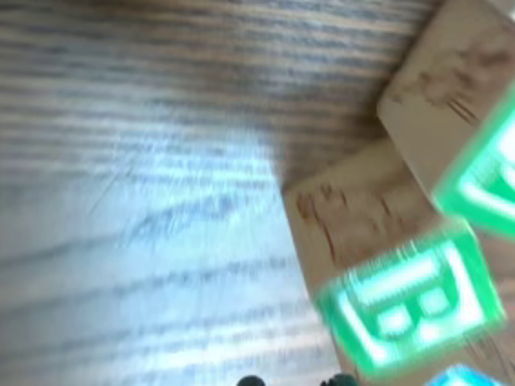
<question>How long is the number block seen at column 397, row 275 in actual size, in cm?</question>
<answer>Around 4.2 centimeters, longest side.</answer>
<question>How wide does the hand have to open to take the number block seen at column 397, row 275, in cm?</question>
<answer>About 2.8 centimeters across.</answer>
